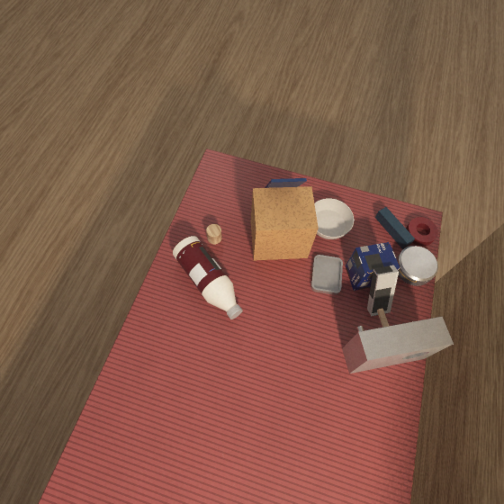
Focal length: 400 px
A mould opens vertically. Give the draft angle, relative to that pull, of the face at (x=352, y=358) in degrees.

0

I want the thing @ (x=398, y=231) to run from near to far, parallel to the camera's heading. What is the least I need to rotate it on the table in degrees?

36

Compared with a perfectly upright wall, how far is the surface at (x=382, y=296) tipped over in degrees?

27

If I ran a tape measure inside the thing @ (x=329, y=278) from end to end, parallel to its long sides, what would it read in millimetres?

76

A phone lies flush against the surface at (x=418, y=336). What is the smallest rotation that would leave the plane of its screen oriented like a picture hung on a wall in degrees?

90

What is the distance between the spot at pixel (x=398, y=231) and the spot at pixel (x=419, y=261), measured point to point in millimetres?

83

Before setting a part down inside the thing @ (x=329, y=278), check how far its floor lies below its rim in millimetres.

8

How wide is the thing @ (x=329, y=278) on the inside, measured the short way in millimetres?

55

